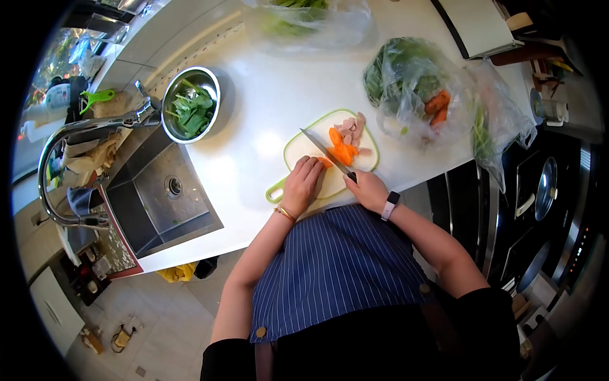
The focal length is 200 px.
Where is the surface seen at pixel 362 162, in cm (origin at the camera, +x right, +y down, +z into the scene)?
(12.2, -6.4, 45.5)

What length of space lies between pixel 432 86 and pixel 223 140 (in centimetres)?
52.8

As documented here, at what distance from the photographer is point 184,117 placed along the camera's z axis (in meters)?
0.384

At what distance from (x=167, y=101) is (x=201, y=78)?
0.112 meters

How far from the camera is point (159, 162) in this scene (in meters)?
0.661

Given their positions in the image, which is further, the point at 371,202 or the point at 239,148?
the point at 239,148

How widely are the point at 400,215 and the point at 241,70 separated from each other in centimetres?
48.4

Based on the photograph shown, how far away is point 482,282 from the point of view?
7.39 inches

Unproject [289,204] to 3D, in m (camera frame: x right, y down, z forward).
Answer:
(-0.048, 0.032, 0.415)

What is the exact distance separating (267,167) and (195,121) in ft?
0.692

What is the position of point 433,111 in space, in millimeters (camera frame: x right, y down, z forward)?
(295, -188, 383)

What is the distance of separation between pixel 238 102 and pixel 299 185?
256 mm

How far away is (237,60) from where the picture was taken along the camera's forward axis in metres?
0.377

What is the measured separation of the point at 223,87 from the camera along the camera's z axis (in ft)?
1.359

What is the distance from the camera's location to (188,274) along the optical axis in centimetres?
75.3

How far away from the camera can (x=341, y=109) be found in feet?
1.380

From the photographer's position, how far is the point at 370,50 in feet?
1.222

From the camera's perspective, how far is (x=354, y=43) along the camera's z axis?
353mm

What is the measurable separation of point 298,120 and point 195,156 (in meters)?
0.300
